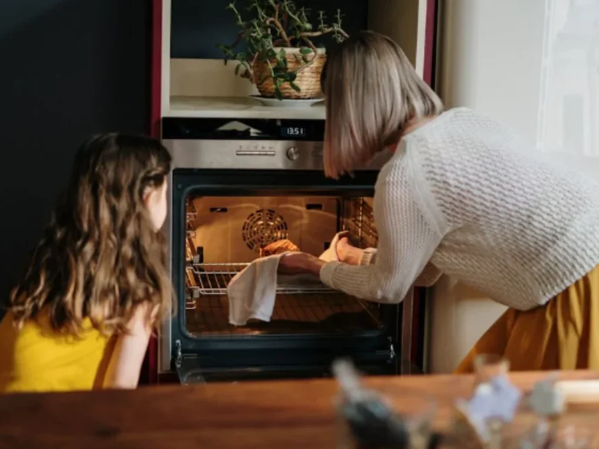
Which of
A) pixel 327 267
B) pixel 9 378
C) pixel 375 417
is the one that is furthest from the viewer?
pixel 327 267

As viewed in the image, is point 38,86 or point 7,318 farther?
point 38,86

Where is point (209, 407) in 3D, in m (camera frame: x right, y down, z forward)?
(-0.12, 0.23, 1.33)

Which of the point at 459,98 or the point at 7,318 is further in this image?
the point at 459,98

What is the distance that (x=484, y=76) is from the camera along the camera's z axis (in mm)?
2388

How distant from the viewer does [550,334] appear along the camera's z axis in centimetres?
204

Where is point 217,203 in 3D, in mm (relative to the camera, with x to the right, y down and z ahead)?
(-206, -52, 2621)

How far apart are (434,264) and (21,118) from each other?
4.66ft

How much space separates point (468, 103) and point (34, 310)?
1111 mm

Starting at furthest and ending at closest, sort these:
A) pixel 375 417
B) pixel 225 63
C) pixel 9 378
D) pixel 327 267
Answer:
pixel 225 63, pixel 327 267, pixel 9 378, pixel 375 417

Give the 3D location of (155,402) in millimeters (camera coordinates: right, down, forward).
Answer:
(-186, 230, 1341)

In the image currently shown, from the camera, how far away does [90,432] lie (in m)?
1.24

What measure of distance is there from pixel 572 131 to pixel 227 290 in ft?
2.97

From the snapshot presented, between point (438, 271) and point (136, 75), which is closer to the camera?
point (438, 271)

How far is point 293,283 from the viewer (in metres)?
2.58

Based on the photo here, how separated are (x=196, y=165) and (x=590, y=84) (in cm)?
94

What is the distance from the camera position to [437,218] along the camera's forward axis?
197cm

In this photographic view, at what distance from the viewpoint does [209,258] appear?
8.76 ft

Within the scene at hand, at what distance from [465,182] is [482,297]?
1.99 feet

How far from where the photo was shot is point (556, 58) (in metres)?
2.38

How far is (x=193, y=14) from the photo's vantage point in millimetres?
2972

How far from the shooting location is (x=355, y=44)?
2.07 meters

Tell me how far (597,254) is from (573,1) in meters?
0.69
